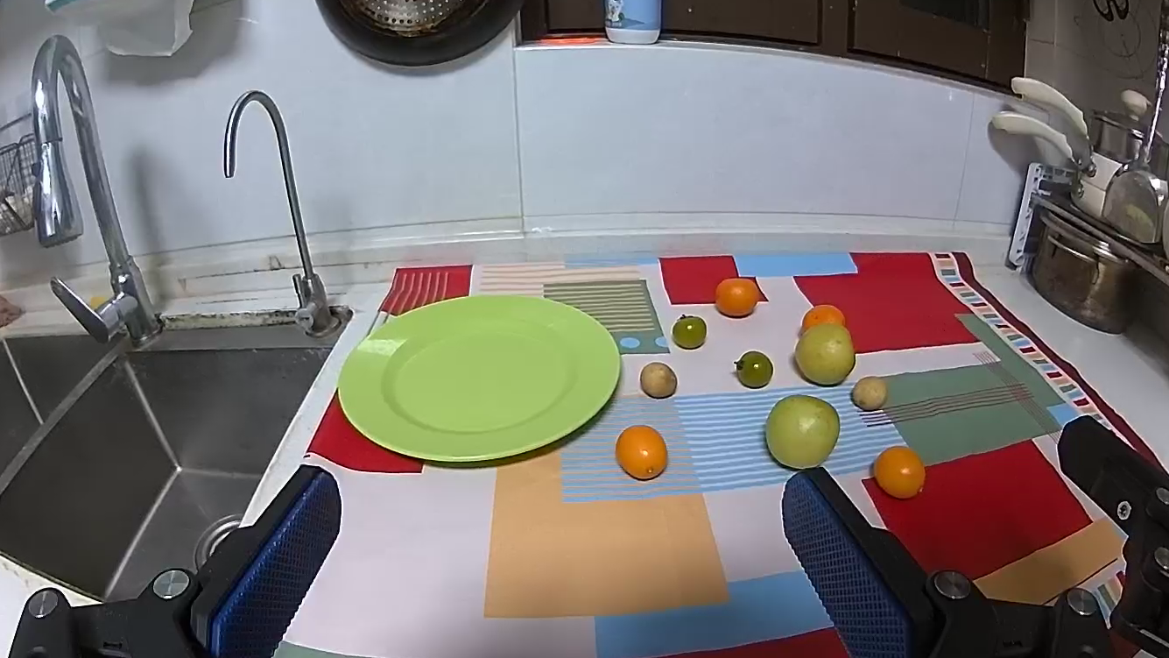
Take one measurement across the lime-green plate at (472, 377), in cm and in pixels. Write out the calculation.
True size ≈ 21.8 cm
Edge pixels: (338, 391), (620, 366)
Size in the image = √((620 − 338)² + (391 − 366)²) = 283 px
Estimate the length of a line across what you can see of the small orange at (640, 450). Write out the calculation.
True size ≈ 3.5 cm
Edge pixels: (632, 426), (649, 478)
Size in the image = √((649 − 632)² + (478 − 426)²) = 55 px
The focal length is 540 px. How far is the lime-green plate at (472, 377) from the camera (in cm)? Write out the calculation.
Depth = focal length × true size ÷ size in the image = 540 × 21.8 ÷ 283 = 41.6 cm
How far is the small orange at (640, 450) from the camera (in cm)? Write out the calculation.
Depth = focal length × true size ÷ size in the image = 540 × 3.5 ÷ 55 = 34.4 cm
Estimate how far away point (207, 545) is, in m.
0.500
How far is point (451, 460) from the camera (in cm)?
32.5
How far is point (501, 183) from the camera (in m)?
0.572
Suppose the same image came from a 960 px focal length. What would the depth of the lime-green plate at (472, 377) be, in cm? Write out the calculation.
Depth = focal length × true size ÷ size in the image = 960 × 21.8 ÷ 283 = 74.0 cm
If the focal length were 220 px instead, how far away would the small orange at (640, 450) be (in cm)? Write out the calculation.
Depth = focal length × true size ÷ size in the image = 220 × 3.5 ÷ 55 = 14.0 cm
